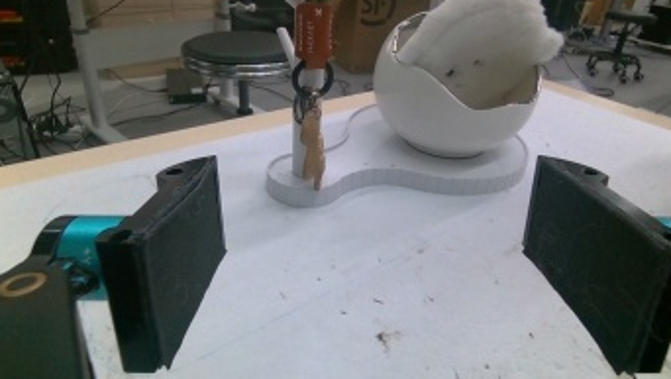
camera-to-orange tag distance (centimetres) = 26
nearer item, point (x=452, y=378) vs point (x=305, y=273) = point (x=452, y=378)
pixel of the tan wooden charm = (x=312, y=144)
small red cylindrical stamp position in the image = Not in frame.
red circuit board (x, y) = Not visible.
